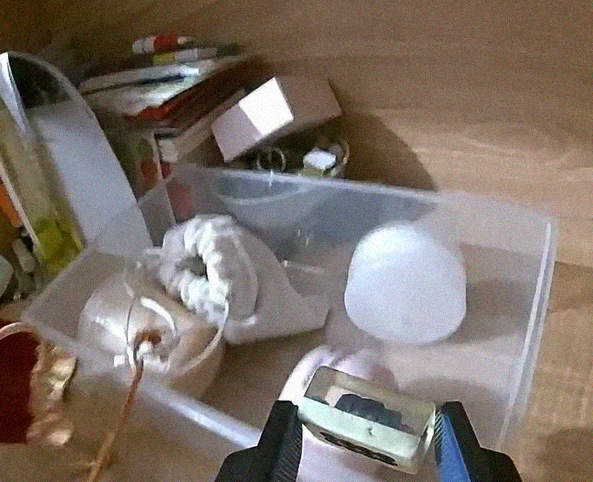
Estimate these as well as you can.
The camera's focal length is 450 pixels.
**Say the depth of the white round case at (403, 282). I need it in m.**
0.222 m

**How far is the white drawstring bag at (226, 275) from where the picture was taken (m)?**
0.221 m

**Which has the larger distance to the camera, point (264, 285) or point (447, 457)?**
point (264, 285)

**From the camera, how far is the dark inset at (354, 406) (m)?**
0.112 m

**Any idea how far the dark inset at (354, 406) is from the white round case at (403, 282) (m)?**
0.120 m

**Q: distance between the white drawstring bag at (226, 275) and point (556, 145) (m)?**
0.246 m

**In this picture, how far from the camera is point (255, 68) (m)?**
0.368 m

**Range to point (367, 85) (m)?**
0.333 m

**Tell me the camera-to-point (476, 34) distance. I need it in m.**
0.269 m

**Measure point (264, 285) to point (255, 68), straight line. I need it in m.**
0.217 m

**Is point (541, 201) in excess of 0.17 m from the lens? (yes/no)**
yes

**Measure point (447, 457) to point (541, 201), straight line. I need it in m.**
0.282 m

